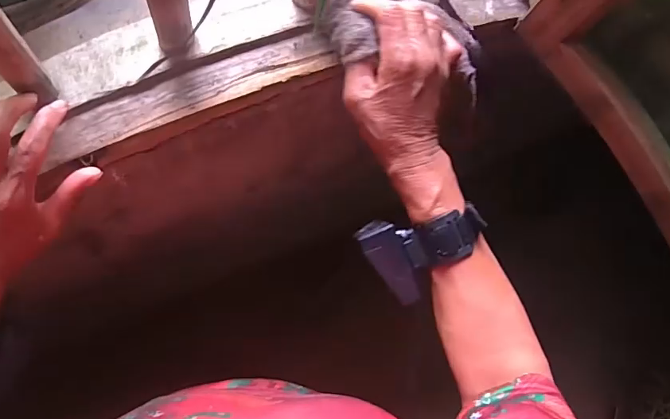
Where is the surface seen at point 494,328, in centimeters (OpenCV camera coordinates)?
(12.5, 8.8, 35.7)

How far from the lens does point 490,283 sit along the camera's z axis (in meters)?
0.366

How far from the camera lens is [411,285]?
386 mm

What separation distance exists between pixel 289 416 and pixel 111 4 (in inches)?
14.95

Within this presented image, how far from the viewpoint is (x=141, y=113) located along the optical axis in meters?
0.341

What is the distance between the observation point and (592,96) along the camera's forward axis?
0.394 m

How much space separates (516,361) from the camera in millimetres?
355

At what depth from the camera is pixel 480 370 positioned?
360mm

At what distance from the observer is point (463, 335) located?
36.6 centimetres

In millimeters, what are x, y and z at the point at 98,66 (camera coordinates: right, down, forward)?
(-177, -116, 336)

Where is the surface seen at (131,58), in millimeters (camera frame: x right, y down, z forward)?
(-151, -120, 343)

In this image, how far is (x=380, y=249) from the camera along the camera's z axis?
1.244 feet

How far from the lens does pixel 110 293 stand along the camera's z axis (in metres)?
0.668
